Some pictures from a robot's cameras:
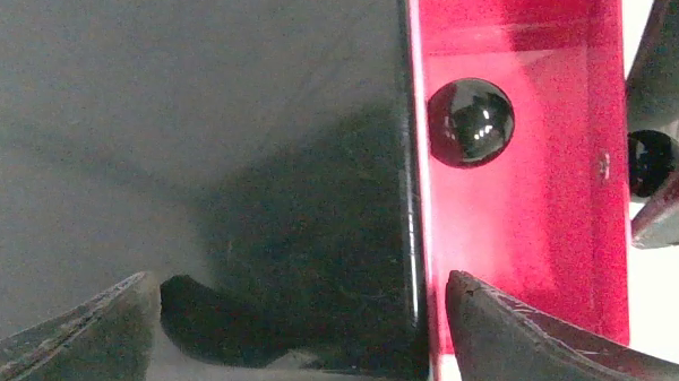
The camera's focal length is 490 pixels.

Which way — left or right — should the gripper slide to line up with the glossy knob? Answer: right
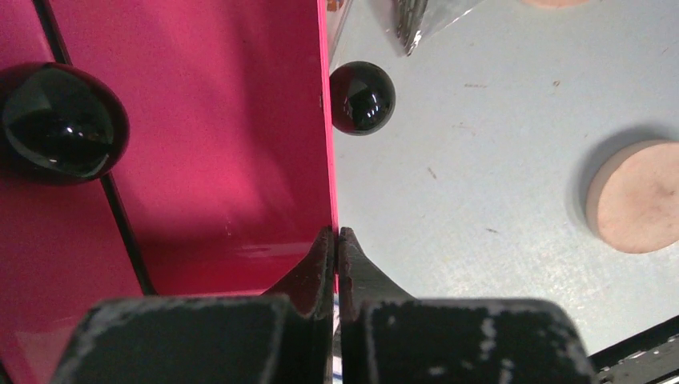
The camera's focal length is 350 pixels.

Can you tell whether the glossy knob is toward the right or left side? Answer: left
